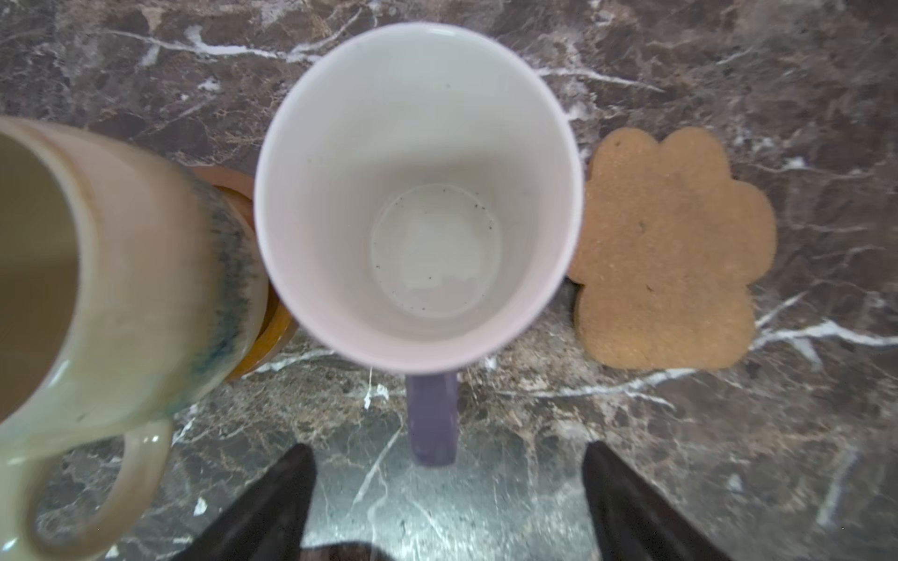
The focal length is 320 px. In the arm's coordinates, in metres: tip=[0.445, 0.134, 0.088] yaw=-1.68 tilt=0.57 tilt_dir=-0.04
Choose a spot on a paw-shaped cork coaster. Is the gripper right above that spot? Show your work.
Paw-shaped cork coaster: pixel (678, 234)
Where the gripper would land: (442, 459)
Offset right in the picture ≈ 0.122 m
Offset up in the picture ≈ 0.079 m
Picture right, in the arm's axes = (cos(yaw), sin(yaw)) = (cos(-1.68), sin(-1.68)) = (-0.109, -0.994)
Picture up, in the arm's axes = (-sin(yaw), cos(yaw)) = (0.994, -0.109)
Move = offset right × picture right + offset up × picture up = 0.122 × (-0.109, -0.994) + 0.079 × (0.994, -0.109) = (0.065, -0.130) m
Goal = tip + move = (0.445, 0.134) + (0.065, -0.130) = (0.510, 0.004) m
Distance to move = √(0.065² + (-0.130)²) = 0.145 m
Lined up (within 0.02 m)? 0.145 ≥ 0.02, so no
